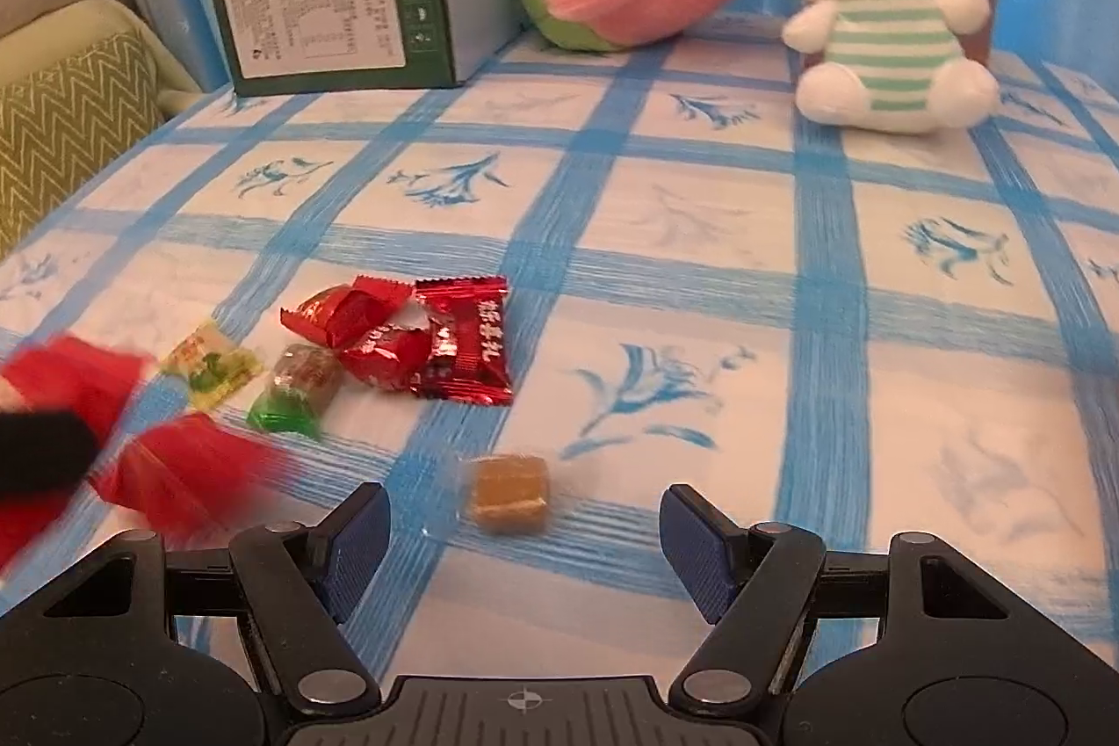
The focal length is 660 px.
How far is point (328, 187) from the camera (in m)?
0.34
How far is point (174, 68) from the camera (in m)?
1.15
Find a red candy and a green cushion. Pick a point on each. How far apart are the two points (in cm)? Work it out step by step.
Red candy: at (337, 316), depth ≈ 23.7 cm
Green cushion: at (34, 138), depth ≈ 84.6 cm
Gap across the image ≈ 82.1 cm
Depth gap = 84.6 − 23.7 = 60.9 cm
Total distance = √(gap across the image² + depth gap²) = √(82.1² + 60.9²) = 102.2 cm
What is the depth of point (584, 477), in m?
0.20
